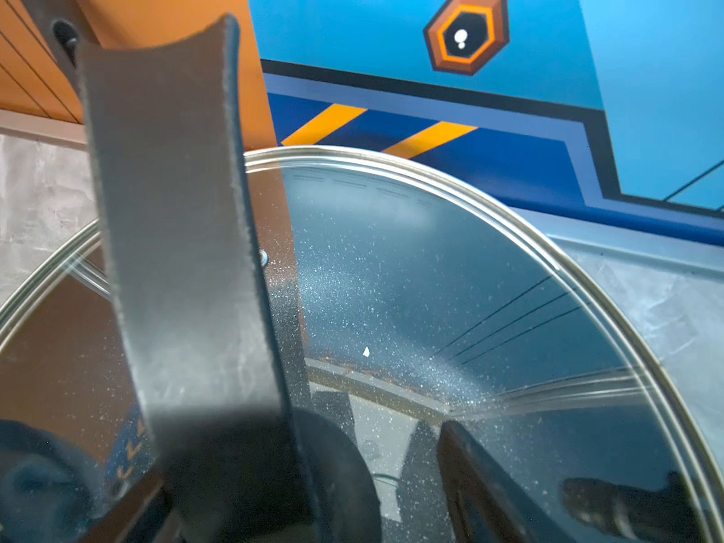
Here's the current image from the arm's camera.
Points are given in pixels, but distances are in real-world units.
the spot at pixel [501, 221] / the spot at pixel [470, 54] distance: 99 mm
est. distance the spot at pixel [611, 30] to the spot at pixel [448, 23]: 82 mm
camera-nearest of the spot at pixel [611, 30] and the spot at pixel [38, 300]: the spot at pixel [38, 300]
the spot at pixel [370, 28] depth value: 186 mm
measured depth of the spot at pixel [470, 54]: 192 mm
